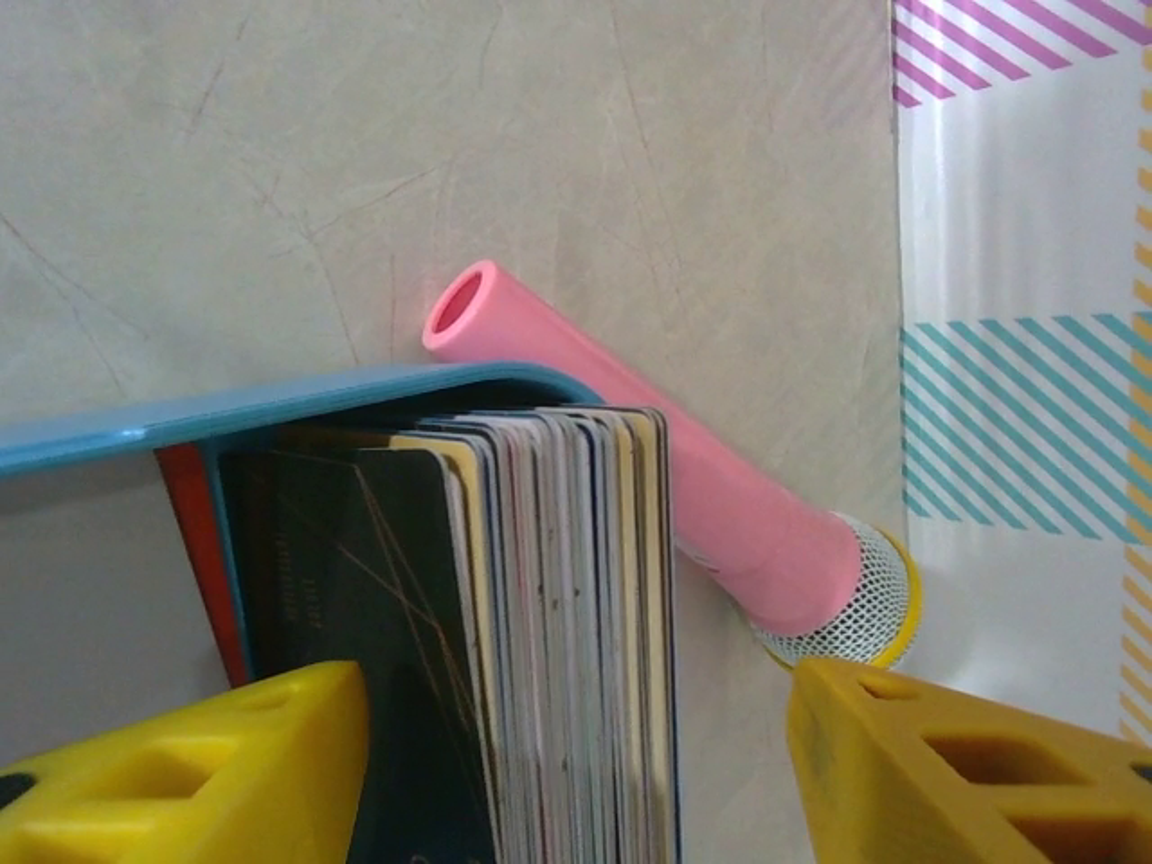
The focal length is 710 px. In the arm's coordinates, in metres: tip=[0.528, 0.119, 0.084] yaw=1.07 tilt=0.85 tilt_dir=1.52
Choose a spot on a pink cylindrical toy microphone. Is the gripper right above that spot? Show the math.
Pink cylindrical toy microphone: at (684, 485)
Where the gripper would land: (555, 690)
Gap right in the picture ≈ 0.072 m
Gap up in the picture ≈ 0.014 m
Picture right, in the arm's axes = (cos(yaw), sin(yaw)) = (cos(1.07), sin(1.07)) = (0.480, 0.877)
Picture up, in the arm's axes = (-sin(yaw), cos(yaw)) = (-0.877, 0.480)
Move = gap right * picture right + gap up * picture up = 0.072 * (0.480, 0.877) + 0.014 * (-0.877, 0.480) = (0.022, 0.070) m
Goal = tip + move = (0.528, 0.119) + (0.022, 0.070) = (0.550, 0.189) m
Length of the move = sqrt(0.022^2 + 0.070^2) = 0.073 m
Lined up (within 0.02 m)? 0.073 >= 0.02, so no
